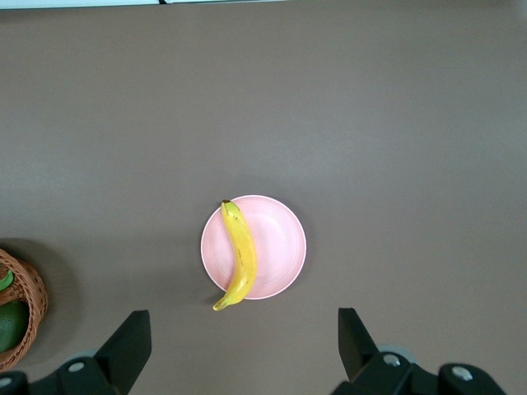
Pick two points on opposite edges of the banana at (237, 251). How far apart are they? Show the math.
Real span ≈ 16.5 cm
Endpoints: (234, 303), (240, 211)
Span in pixels = √((240 - 234)² + (303 - 211)²) = 92 px
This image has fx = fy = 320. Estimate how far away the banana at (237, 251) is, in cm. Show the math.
Distance from the camera = focal length × real span / span in pixels = 320 × 16.5 / 92 = 57.4 cm
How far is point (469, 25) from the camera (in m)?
0.62
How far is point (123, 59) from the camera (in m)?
0.60
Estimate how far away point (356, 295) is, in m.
0.63
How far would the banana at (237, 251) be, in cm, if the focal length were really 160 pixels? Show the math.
Distance from the camera = focal length × real span / span in pixels = 160 × 16.5 / 92 = 28.7 cm
